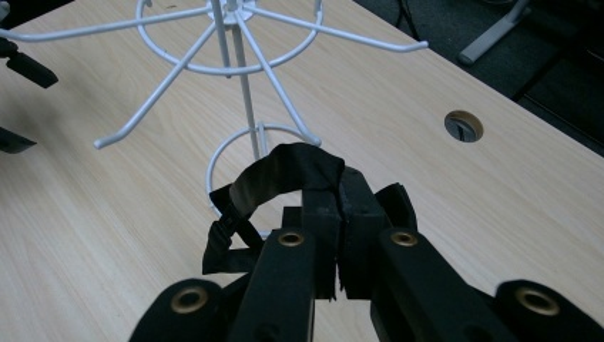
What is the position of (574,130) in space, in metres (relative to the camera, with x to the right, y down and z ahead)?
(1.060, -0.161, 1.187)

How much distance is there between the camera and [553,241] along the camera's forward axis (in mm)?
326

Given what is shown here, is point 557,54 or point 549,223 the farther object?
point 557,54

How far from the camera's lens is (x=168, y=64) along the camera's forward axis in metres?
0.421

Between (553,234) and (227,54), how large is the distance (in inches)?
14.87

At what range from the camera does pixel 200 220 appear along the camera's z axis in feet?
1.065

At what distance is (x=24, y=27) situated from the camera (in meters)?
0.448

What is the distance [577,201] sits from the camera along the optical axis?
0.348 m

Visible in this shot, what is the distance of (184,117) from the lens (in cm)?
38.3

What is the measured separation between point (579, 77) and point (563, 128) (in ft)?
1.055

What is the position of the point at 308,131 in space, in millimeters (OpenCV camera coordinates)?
(3, -14, 107)

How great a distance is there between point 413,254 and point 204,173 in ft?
1.025

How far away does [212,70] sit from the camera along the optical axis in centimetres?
14.6

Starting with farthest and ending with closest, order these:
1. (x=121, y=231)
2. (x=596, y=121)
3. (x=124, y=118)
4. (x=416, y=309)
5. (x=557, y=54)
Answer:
(x=596, y=121) → (x=557, y=54) → (x=124, y=118) → (x=121, y=231) → (x=416, y=309)

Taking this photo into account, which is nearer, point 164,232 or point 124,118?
point 164,232

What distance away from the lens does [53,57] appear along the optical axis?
421mm

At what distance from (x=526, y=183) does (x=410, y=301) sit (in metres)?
0.385
